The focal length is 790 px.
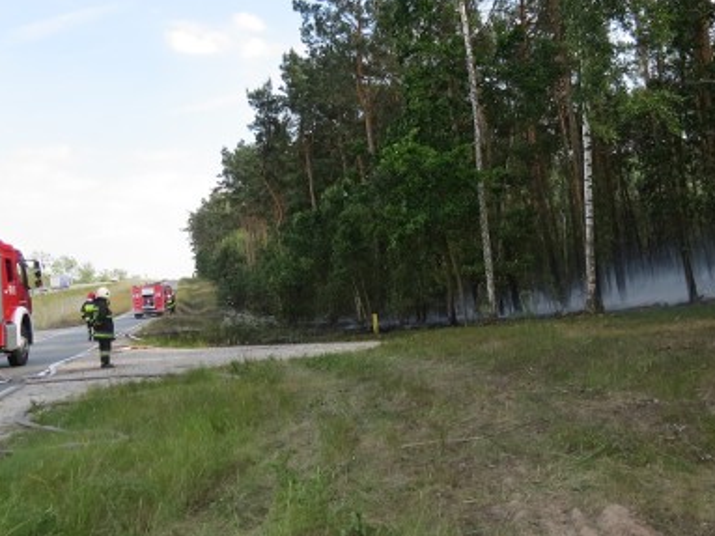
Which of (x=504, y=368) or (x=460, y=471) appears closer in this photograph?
(x=460, y=471)

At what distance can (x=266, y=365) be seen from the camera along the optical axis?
1663cm

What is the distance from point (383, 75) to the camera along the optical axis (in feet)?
118

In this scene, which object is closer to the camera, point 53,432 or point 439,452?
point 439,452

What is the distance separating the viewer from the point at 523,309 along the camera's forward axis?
107 feet

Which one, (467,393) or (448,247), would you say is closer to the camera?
(467,393)

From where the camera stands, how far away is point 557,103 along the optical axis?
3030cm

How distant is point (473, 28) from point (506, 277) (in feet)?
33.0

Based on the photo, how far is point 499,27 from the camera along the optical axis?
30.5 metres

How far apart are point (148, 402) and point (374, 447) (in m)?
4.94

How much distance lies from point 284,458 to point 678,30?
67.3 ft

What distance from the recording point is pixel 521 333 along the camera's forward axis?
18.6 meters

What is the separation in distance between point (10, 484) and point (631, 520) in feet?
16.7

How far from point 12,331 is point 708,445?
18.5 m

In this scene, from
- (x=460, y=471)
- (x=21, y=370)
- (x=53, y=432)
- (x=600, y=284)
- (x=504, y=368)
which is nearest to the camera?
(x=460, y=471)

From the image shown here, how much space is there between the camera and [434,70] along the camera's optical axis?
2854cm

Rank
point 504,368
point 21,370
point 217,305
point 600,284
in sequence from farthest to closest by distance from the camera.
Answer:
point 217,305, point 600,284, point 21,370, point 504,368

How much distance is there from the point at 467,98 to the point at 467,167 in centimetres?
295

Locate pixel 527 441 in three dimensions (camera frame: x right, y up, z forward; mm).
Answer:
(1596, -1625, 7414)

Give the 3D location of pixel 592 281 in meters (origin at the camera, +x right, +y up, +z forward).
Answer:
(7.69, -0.42, 25.64)

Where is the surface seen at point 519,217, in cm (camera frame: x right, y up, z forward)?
(655, 203, 3168)

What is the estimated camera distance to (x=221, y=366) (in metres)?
17.3

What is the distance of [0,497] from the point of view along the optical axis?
645 cm
